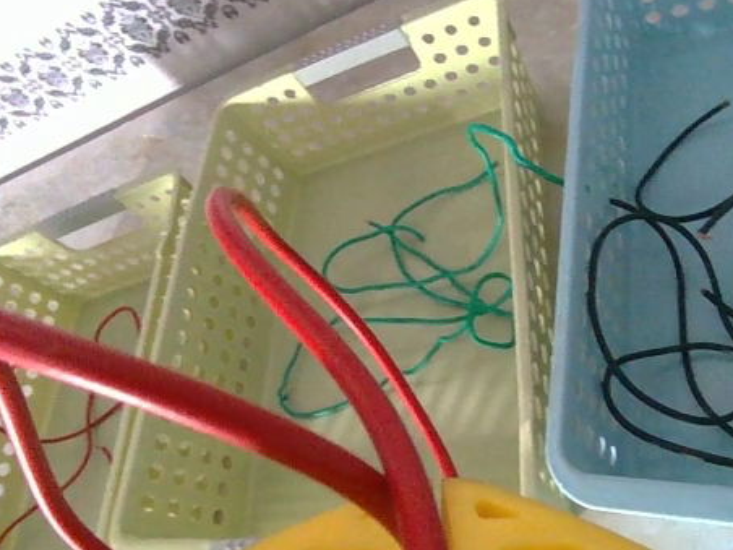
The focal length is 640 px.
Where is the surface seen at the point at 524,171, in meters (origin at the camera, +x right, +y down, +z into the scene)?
(0.074, -0.049, 0.294)

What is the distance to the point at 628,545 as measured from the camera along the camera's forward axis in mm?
68

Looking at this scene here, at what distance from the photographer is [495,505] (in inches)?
3.13

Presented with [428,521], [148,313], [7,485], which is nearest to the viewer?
[428,521]

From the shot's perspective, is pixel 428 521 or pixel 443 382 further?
pixel 443 382

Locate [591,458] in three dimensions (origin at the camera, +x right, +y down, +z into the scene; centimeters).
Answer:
(8.5, 6.9, 23.3)

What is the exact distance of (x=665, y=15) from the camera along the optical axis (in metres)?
0.346

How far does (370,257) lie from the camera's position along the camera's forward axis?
41.2cm

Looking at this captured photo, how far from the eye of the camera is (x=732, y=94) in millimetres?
322

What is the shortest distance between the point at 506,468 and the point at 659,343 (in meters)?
0.093

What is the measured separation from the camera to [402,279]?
0.390 m

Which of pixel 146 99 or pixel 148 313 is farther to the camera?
pixel 146 99

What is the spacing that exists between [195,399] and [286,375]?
0.337 meters

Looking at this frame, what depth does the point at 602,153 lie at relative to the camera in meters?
0.291

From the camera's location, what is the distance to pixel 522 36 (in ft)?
1.428

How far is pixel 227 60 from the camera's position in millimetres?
640

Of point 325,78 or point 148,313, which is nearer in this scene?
point 148,313

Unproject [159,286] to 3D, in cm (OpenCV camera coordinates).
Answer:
(-11.9, 0.6, 38.3)

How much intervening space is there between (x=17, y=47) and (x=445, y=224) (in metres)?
0.495

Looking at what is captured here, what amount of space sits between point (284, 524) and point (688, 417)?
223 millimetres

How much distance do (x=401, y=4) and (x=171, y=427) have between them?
1.250 feet

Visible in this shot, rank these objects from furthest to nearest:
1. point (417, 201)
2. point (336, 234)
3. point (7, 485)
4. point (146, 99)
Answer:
1. point (146, 99)
2. point (7, 485)
3. point (336, 234)
4. point (417, 201)

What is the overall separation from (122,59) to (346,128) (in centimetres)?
32.0
